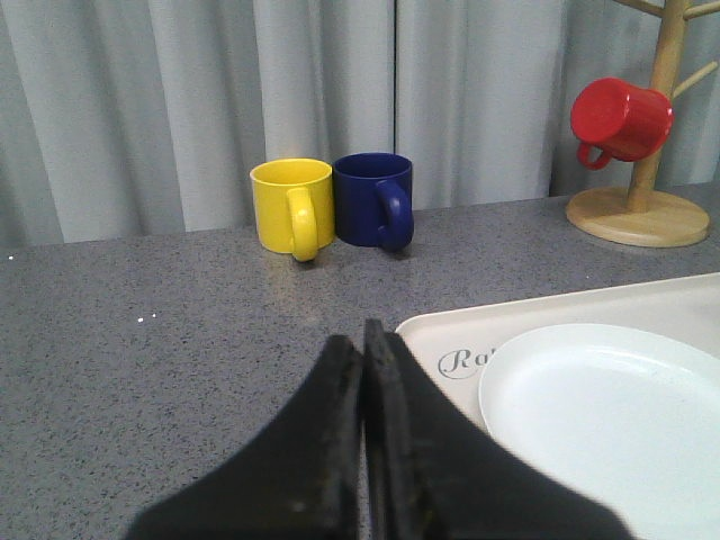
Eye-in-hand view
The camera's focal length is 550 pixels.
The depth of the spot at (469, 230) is 64 centimetres.
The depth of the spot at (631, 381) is 39 centimetres.
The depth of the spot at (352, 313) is 49 centimetres.
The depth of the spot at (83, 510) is 32 centimetres.
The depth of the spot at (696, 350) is 39 centimetres.
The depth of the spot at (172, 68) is 58 centimetres.
